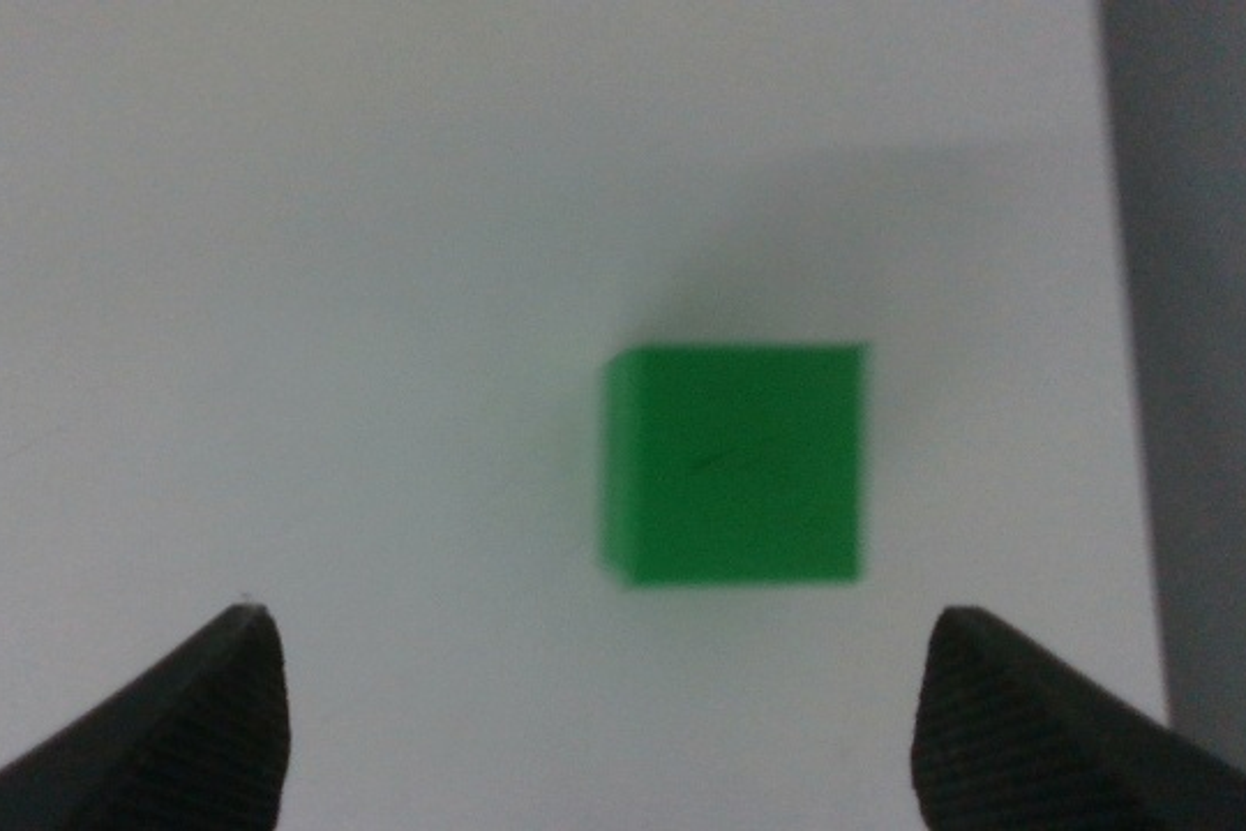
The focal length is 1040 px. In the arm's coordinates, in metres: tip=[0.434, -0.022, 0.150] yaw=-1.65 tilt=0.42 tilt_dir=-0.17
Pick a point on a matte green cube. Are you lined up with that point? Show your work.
Matte green cube: at (730, 416)
Going straight down, the gripper lands at: (545, 575)
Gap right in the image ≈ 0.035 m
Gap up in the image ≈ 0.037 m
Image right, in the arm's axes = (cos(yaw), sin(yaw)) = (cos(-1.65), sin(-1.65)) = (-0.079, -0.997)
Image up, in the arm's axes = (-sin(yaw), cos(yaw)) = (0.997, -0.079)
Move = gap right × image right + gap up × image up = 0.035 × (-0.079, -0.997) + 0.037 × (0.997, -0.079) = (0.034, -0.038) m
New position = tip + move = (0.434, -0.022) + (0.034, -0.038) = (0.468, -0.060) m
Length of the move = √(0.034² + (-0.038)²) = 0.051 m
Lined up (within 0.02 m)? 0.051 ≥ 0.02, so no
